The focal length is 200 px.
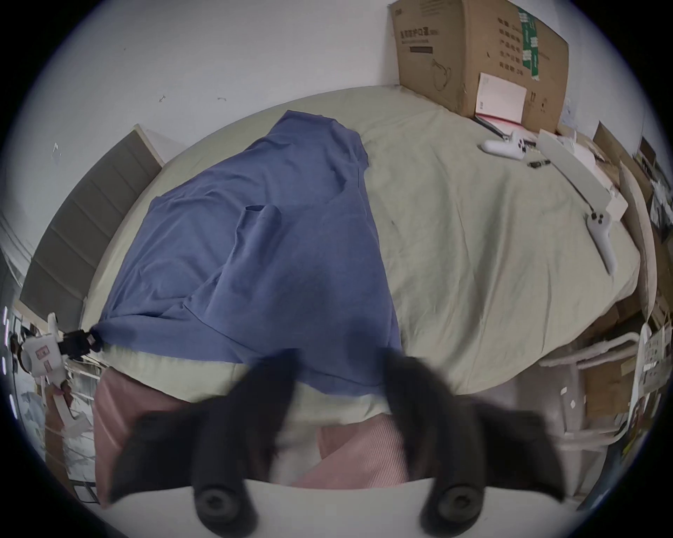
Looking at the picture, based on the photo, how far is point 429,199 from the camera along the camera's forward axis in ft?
0.757

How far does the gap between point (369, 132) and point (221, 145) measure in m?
0.552

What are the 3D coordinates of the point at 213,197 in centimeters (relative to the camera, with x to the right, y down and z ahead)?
(-22.8, -13.5, 31.0)

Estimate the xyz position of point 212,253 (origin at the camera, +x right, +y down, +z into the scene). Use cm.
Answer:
(-17.1, -2.2, 24.0)

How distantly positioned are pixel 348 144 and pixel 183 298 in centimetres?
32.4

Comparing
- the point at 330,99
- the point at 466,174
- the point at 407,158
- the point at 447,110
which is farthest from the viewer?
the point at 330,99

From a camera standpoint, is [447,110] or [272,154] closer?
[272,154]

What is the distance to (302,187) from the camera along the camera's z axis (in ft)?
0.892

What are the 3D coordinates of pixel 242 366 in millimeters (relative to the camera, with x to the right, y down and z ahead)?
(-90, 94, 163)

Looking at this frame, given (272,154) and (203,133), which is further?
(203,133)

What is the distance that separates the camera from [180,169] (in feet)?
1.872

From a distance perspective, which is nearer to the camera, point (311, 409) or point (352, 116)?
point (311, 409)

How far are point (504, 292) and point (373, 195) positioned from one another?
0.196 metres

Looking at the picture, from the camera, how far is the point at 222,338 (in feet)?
0.554

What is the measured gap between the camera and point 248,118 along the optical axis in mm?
724

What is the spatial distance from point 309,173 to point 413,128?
278 millimetres

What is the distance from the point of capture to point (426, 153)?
29.0 centimetres

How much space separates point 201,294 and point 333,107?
0.665 meters

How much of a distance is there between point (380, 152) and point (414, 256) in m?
0.221

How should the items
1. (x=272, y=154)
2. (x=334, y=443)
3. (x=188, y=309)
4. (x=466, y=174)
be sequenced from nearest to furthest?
1. (x=334, y=443)
2. (x=188, y=309)
3. (x=466, y=174)
4. (x=272, y=154)

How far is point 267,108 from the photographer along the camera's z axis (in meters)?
0.776

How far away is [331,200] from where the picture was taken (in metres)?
0.238

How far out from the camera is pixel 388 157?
0.294 meters
